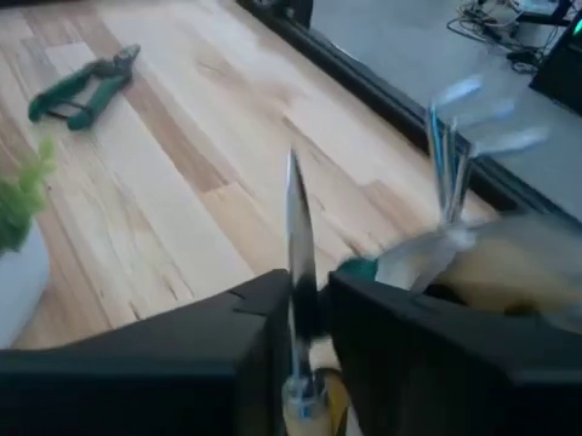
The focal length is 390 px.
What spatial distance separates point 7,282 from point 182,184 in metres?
0.155

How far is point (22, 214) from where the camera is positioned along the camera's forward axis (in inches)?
6.79

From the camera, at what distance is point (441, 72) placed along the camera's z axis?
2439 mm

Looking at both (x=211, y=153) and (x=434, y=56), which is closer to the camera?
(x=211, y=153)

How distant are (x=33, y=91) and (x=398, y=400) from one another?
16.95 inches

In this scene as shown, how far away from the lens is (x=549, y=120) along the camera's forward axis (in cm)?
224.9

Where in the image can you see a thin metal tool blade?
[296,230]

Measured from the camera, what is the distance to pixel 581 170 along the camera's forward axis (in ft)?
6.520

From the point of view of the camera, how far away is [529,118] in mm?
2237

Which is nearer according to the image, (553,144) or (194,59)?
(194,59)

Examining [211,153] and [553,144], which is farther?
[553,144]

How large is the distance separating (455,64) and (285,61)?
7.952 ft

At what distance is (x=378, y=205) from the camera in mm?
346

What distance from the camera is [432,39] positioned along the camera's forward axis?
2.719 meters

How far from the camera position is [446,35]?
2796 millimetres

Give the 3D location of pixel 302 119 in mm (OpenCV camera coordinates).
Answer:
(11, -101, 407)

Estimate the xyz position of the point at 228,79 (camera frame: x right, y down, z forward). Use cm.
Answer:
(-6.9, -15.3, 43.3)

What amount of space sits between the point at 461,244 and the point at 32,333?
0.780 ft
